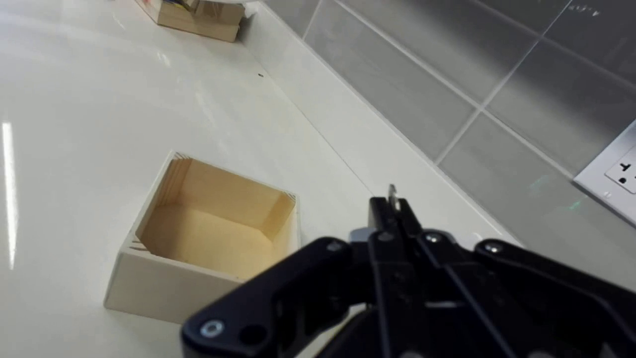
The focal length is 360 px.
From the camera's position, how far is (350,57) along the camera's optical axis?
0.659 meters

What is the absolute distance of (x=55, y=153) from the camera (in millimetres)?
344

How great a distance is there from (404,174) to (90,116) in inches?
16.54

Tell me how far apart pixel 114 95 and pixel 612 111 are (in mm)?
581

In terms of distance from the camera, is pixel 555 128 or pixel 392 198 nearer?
pixel 392 198

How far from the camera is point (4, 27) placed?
45.6 centimetres

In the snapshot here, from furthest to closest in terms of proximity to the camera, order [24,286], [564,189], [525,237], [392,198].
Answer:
[525,237]
[564,189]
[24,286]
[392,198]

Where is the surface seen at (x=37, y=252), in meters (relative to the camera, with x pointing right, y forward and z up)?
(-0.207, 0.267, -0.053)

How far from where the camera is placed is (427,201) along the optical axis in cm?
53.3

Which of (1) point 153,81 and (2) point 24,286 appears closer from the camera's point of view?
(2) point 24,286

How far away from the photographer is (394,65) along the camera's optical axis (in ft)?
1.948

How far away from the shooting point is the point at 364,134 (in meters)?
0.616

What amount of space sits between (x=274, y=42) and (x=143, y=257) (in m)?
0.659

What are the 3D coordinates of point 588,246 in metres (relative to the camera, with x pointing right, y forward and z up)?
(0.301, 0.410, -0.074)

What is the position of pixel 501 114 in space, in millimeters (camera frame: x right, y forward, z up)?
(235, 476, 87)

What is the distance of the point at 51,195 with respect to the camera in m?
0.309

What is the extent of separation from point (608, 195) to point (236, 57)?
0.684 meters

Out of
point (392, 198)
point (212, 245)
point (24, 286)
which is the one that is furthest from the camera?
point (212, 245)

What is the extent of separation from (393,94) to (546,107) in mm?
225

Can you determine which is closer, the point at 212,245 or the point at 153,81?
the point at 212,245

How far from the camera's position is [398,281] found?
9.6 centimetres

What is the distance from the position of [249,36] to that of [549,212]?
72.0 centimetres

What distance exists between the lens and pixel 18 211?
284 millimetres
